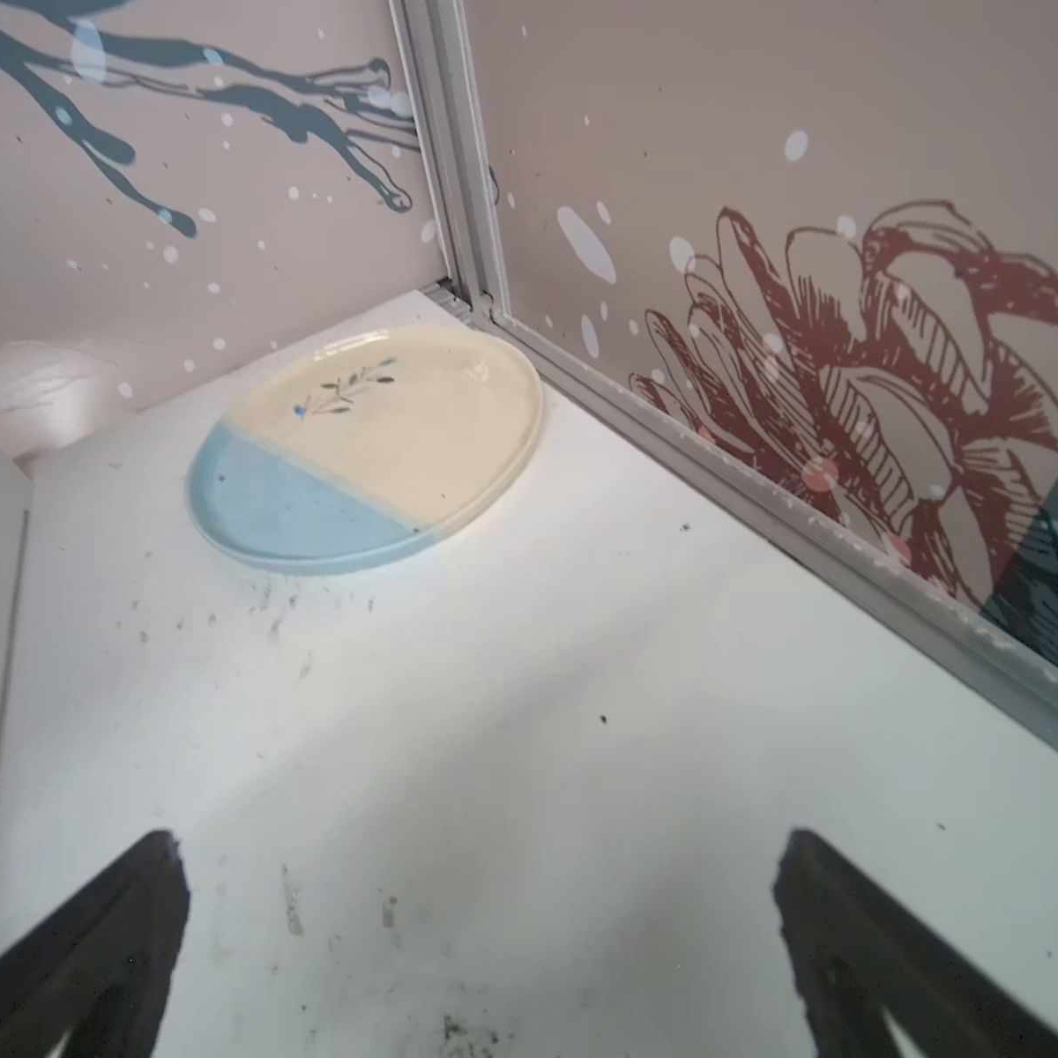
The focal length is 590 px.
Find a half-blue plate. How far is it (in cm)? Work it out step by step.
Location: (362, 447)
Edges: (205, 534), (531, 367)
Span in pixels = √((531 - 205)² + (534 - 367)²) = 366 px
Physical span ≈ 20.3 cm
Distance from the camera = focal length · physical span / span in pixels = 590 · 20.3 / 366 = 32.7 cm
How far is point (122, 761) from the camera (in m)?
0.235
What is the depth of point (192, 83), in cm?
41.2
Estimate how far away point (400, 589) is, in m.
0.271
